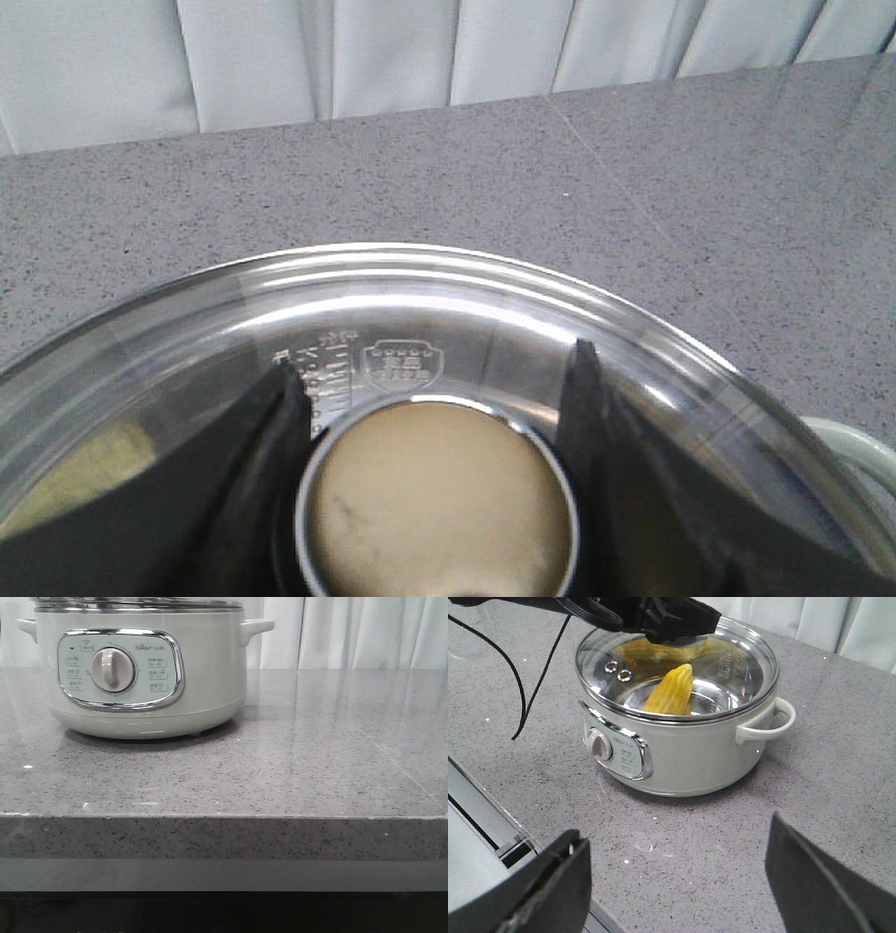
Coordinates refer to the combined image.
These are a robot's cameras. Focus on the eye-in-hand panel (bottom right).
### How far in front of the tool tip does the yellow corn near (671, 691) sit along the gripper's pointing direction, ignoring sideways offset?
34.5 centimeters

